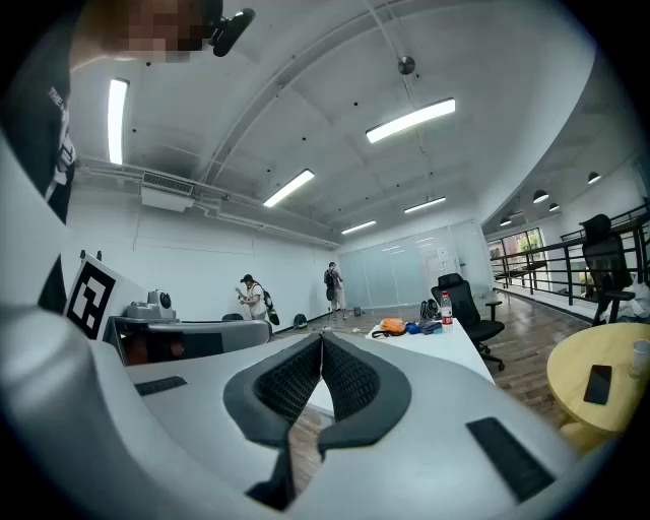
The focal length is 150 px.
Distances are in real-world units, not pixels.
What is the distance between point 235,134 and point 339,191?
3140 mm

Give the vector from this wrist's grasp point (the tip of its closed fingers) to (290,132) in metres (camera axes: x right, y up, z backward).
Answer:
(-0.543, 2.256, -2.157)

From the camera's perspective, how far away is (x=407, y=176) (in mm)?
3800

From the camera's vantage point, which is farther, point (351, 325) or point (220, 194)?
point (351, 325)

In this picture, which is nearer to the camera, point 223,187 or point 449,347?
point 449,347

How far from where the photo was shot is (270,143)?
7.917 feet

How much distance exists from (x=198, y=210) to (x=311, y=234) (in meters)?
3.45

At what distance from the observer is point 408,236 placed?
16.405 ft

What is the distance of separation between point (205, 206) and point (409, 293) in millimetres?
6251

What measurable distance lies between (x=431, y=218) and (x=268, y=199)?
5.10 metres

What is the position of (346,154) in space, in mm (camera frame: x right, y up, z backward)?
(543, 2230, -2986)

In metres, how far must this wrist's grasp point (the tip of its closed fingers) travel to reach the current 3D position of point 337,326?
4.18

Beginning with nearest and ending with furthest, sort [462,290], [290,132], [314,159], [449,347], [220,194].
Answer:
[449,347]
[462,290]
[290,132]
[220,194]
[314,159]

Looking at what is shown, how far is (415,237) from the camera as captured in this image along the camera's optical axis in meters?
4.85

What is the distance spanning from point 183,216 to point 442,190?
7.34 meters

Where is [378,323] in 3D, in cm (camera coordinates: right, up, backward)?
(138.7, -165.2, -348.7)

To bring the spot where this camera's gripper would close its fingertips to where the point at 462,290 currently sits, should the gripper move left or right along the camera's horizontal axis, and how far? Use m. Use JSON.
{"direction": "right", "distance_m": 1.773}

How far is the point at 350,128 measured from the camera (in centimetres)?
231.8

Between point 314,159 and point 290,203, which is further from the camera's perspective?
point 290,203

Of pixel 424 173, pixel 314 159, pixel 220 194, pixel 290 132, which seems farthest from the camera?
pixel 424 173

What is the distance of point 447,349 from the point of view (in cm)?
52.8

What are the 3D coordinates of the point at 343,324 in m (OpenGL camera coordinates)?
(0.596, -1.866, -3.986)

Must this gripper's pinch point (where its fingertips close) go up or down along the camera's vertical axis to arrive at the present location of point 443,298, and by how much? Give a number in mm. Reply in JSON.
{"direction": "down", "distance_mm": 195}

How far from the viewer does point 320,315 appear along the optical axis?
5.28 meters

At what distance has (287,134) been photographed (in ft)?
7.51

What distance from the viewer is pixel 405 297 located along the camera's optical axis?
191.19 inches

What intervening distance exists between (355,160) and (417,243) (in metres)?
3.47
